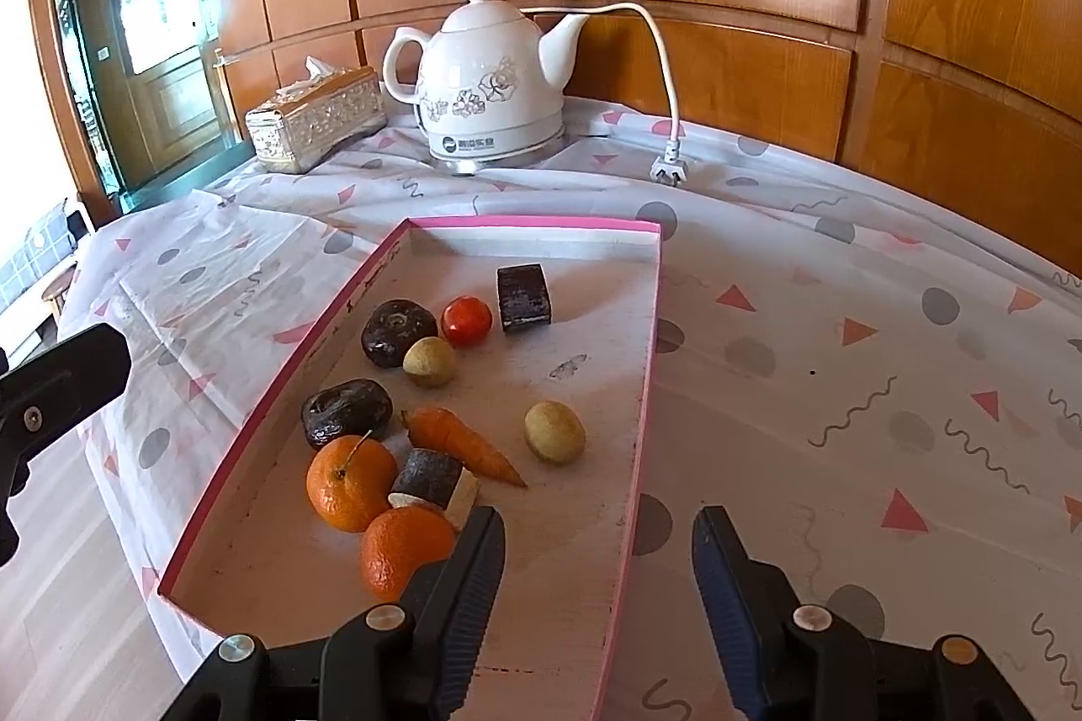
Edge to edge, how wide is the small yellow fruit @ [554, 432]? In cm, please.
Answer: It's about 2.6 cm across.
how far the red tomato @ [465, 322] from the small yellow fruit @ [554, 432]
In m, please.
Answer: That's roughly 0.093 m.
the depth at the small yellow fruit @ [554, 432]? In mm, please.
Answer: The camera is 219 mm from the small yellow fruit @ [554, 432].
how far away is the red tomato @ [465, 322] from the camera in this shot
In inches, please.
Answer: Somewhere near 10.8 in.
